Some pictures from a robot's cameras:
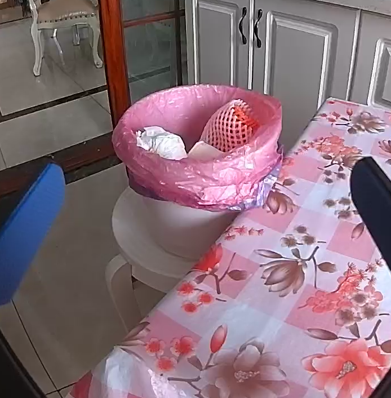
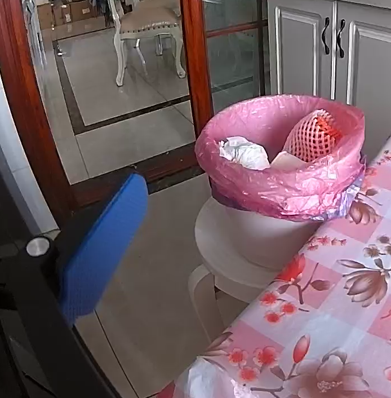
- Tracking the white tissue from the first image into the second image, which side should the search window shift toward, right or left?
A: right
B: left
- A: right
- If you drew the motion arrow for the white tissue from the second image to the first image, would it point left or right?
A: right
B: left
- B: left
